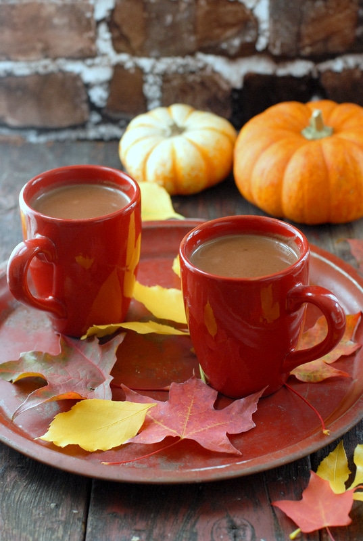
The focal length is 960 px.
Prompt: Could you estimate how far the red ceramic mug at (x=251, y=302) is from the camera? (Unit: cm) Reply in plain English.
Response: The red ceramic mug at (x=251, y=302) sits 57.3 centimeters from the camera.

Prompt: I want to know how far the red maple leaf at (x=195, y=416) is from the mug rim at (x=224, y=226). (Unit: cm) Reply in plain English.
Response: The red maple leaf at (x=195, y=416) and the mug rim at (x=224, y=226) are 12.6 centimeters apart.

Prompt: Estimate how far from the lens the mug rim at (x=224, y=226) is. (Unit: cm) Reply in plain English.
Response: The camera sees the mug rim at (x=224, y=226) at a depth of 62.7 centimeters.

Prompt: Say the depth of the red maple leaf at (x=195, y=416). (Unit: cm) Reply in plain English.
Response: The distance between the camera and the red maple leaf at (x=195, y=416) comes out to 58.6 centimeters.

